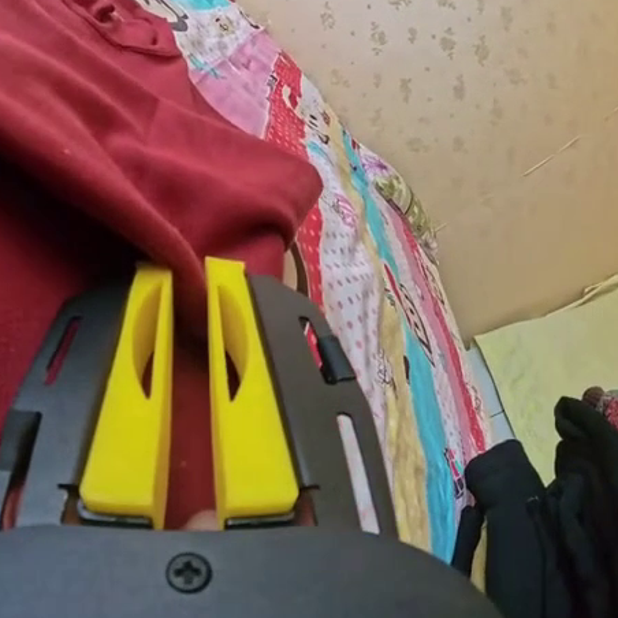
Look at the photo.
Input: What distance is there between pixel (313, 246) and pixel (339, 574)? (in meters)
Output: approx 0.376 m
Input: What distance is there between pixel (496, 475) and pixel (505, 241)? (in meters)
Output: approx 1.605 m
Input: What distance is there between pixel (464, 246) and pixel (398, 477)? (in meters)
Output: approx 1.725 m
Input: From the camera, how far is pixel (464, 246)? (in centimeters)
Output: About 186.6 cm.
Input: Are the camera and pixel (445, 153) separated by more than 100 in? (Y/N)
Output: N.
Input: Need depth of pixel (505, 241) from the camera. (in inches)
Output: 73.3 in or so.
